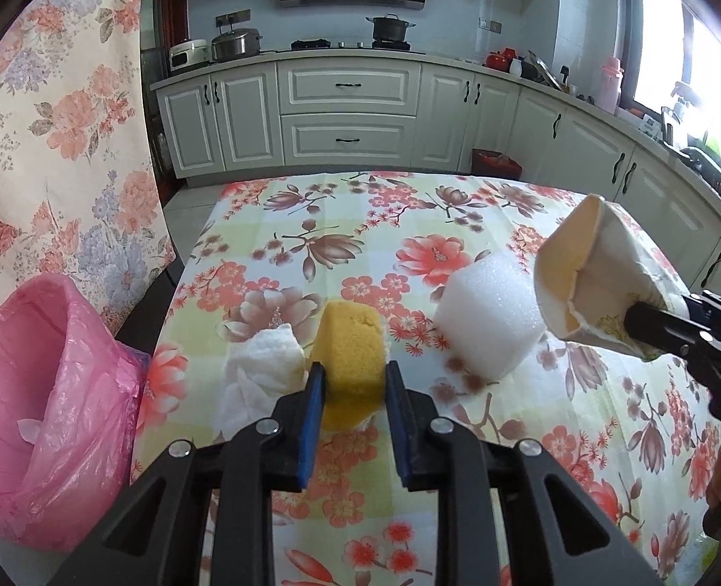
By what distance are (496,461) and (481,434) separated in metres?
0.118

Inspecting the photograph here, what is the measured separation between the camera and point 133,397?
168 millimetres

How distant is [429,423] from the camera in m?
0.079

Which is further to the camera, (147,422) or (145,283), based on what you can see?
(145,283)

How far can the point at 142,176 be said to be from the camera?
16.44 inches

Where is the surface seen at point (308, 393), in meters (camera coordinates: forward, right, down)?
(0.097, -0.018, 0.035)

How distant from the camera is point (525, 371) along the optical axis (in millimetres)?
198

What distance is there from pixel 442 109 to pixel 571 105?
71.4 cm

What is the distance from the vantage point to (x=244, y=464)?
61 mm

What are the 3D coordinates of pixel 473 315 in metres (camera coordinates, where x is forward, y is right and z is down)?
(0.175, 0.071, 0.014)

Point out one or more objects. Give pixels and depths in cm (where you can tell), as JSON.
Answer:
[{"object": "pink-lined trash bin", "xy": [43, 367]}, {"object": "yellow sponge", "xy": [352, 351], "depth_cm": 12.1}, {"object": "floral curtain", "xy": [62, 153]}, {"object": "crumpled white tissue", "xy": [266, 367], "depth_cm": 14.2}, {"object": "floral tablecloth", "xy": [404, 234], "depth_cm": 30.4}, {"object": "white foam block", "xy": [490, 315], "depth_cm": 16.3}]

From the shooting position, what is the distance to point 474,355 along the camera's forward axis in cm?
18.7

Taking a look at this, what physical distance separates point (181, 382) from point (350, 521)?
0.154 metres

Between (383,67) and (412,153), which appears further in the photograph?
(412,153)

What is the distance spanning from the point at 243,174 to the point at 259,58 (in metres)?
0.741

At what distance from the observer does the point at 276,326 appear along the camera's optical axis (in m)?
0.222

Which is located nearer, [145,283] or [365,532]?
[365,532]

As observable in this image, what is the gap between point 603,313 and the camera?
106 millimetres
